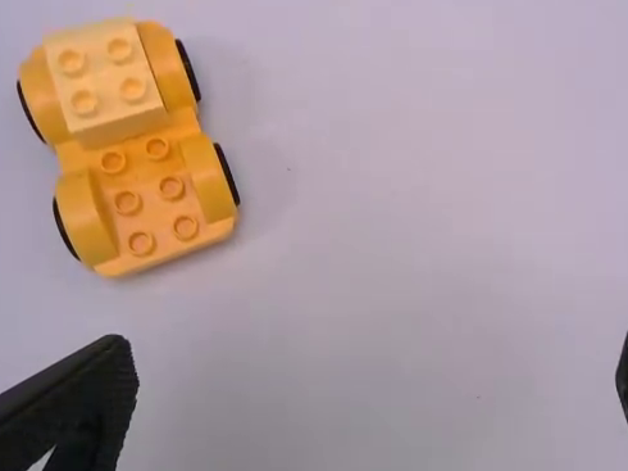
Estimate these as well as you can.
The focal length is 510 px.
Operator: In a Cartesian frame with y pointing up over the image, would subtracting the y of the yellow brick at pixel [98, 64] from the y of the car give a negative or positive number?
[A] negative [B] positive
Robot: [A] negative
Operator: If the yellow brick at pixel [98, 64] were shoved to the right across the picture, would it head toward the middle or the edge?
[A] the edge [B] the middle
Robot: [B] the middle
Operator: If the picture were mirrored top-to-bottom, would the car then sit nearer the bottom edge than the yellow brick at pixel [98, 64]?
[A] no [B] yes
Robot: [A] no
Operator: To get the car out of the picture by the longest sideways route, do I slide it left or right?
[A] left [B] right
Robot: [B] right
